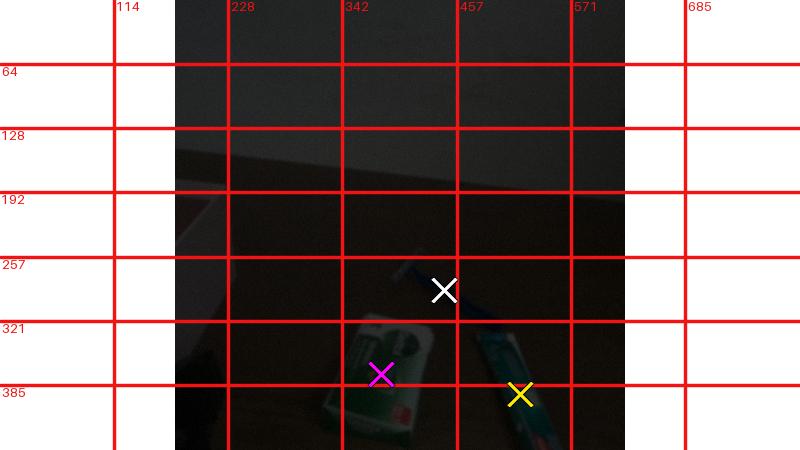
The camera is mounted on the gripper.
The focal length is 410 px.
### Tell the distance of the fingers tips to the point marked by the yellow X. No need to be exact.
approximately 221 millimeters

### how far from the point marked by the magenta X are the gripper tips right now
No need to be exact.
approximately 188 millimeters

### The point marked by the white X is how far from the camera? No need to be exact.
approximately 384 millimeters

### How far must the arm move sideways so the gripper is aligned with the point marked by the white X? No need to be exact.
26 millimeters right

